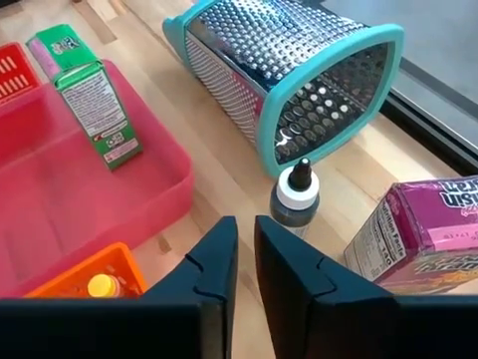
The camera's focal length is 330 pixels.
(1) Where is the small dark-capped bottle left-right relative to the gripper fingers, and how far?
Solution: right: 37mm
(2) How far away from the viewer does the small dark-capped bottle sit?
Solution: 212mm
